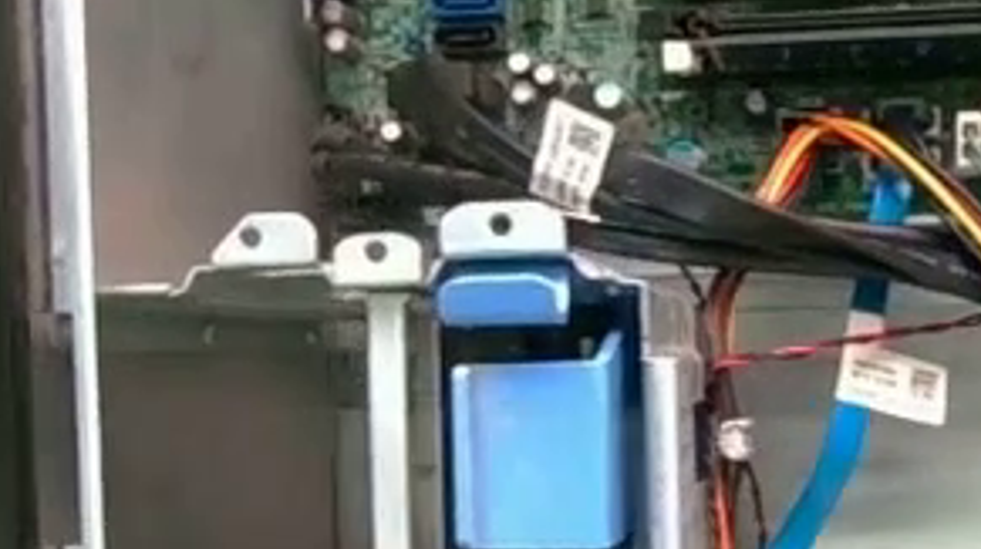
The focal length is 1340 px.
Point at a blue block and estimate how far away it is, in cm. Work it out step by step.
Position in the image: (537, 426)
Edge pixels: (453, 444), (621, 444)
Apparent size = 621 - 453 = 168 px
Real size ~ 2.3 cm
Distance from the camera = focal length * real size / apparent size = 1340 * 2.3 / 168 = 18.3 cm
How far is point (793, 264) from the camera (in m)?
0.267
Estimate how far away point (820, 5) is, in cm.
31.2
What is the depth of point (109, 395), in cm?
23.4
